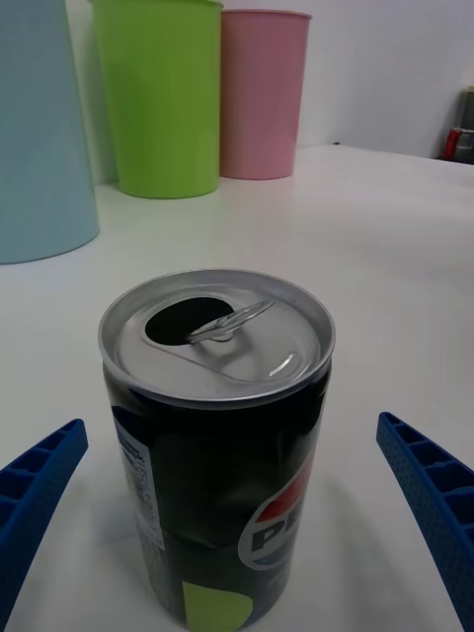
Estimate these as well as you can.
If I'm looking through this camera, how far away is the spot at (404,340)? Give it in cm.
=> 26.1 centimetres
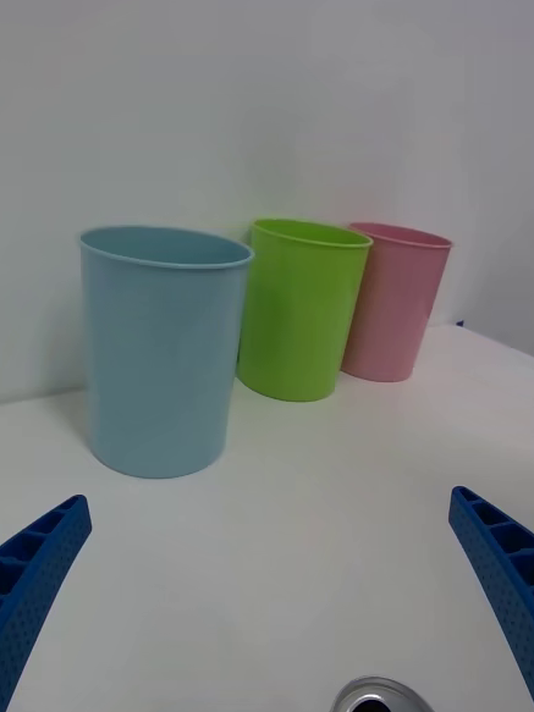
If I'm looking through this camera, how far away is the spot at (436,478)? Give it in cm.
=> 54.8 centimetres
